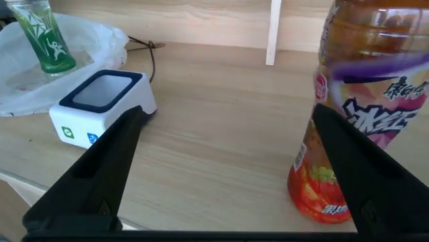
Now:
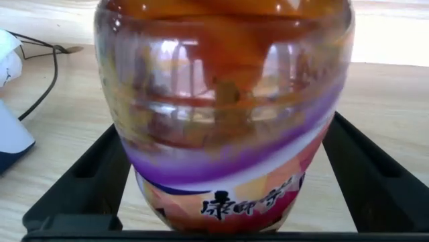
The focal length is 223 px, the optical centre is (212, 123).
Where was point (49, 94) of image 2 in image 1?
[154, 77]
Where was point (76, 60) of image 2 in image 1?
[162, 53]
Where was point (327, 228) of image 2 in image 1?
hidden
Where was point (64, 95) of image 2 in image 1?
[164, 79]
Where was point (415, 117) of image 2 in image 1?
out of view
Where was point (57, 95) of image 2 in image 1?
[159, 79]
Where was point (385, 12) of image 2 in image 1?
out of view
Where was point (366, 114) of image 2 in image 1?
out of view
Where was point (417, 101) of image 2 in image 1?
out of view
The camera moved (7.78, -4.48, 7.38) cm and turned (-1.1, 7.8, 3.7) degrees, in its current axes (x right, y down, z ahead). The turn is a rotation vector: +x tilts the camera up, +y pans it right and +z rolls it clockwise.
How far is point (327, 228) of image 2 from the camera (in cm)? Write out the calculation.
Match in image 1: hidden, so can't triangulate
Depth ≈ 18.8 cm
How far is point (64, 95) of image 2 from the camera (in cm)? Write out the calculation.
Match in image 1: (164, 79)
Lens distortion: small
Without the rotation = (164, 79) rotated by (1.1, -7.8, -3.7) degrees = (128, 77)
Shift in x = 128 - 64 = 64 px
Pixels from centre = 128 - 212 = -84 px
Depth = (focal length * move right - pixels from centre * move ahead) / shift = (223 * 7.78 - (-84) * 7.38) / 64 = (1734.94 - (-619.92)) / 64 = 2354.86 / 64 = 36.8 cm
